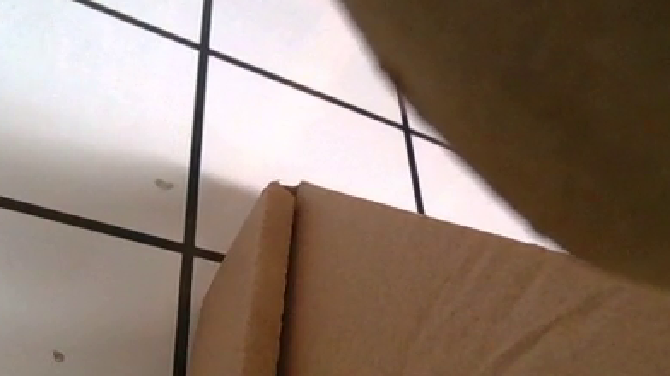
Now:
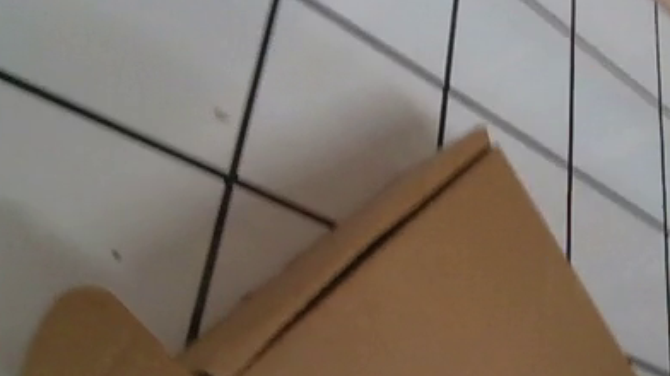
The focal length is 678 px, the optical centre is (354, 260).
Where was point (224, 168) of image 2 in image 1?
[180, 239]
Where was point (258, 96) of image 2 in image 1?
[203, 159]
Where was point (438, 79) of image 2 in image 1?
[395, 121]
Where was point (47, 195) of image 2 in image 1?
out of view
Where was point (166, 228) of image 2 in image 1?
[118, 315]
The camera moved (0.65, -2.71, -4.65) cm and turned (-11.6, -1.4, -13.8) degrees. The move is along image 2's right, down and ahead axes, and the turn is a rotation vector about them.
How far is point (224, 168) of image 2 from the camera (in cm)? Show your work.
Same point in image 1: (180, 239)
Lens distortion: small
With the camera's turn undone = (180, 239) rotated by (11.6, 1.4, 13.8) degrees = (219, 60)
Disparity in y = 60 − 168 = -108 px
Pixels from centre = 60 − 260 = -200 px
Depth = (focal length × move down − pixels from centre × move ahead) / disparity = (678 × (-2.71) − (-200) × (-4.65)) / (-108) = (-1837.38 − 930) / (-108) = -2767.38 / (-108) = 25.6 cm
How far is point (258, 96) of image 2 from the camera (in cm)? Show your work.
Same point in image 1: (203, 159)
Lens distortion: small
With the camera's turn undone = (203, 159) rotated by (11.6, 1.4, 13.8) degrees = (259, -19)
Disparity in y = -19 − 96 = -115 px
Pixels from centre = -19 − 260 = -279 px
Depth = (focal length × move down − pixels from centre × move ahead) / disparity = (678 × (-2.71) − (-279) × (-4.65)) / (-115) = (-1837.38 − 1297.35) / (-115) = -3134.73 / (-115) = 27.3 cm
